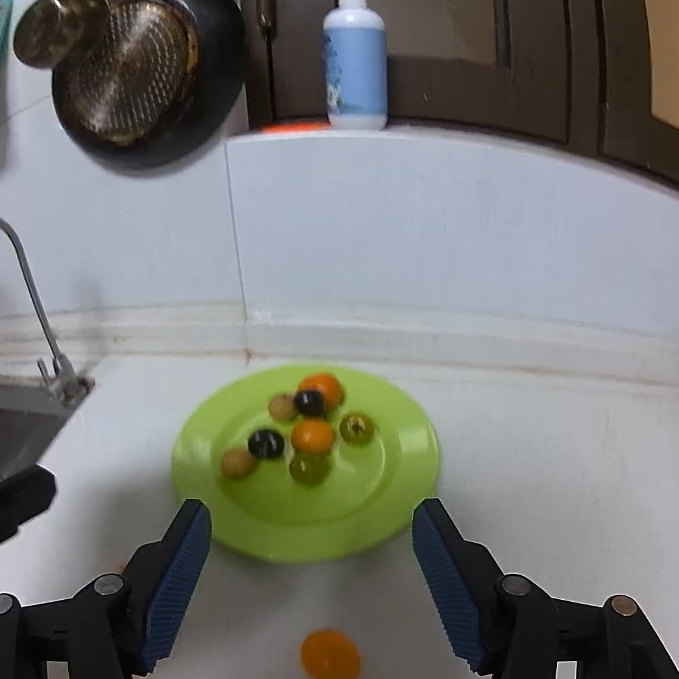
The perforated dark pan at 163,75 won't move. To reach it, does the lime green plate at 264,515 go up or down in the image?
Answer: up
The smaller orange at 311,436 is the goal: which vertical direction on screen gets the perforated dark pan at 163,75 there?
Answer: down
For a robot that picked up the smaller orange at 311,436, which way would it carry it to reach the perforated dark pan at 163,75, left or right in the frame?
Answer: left
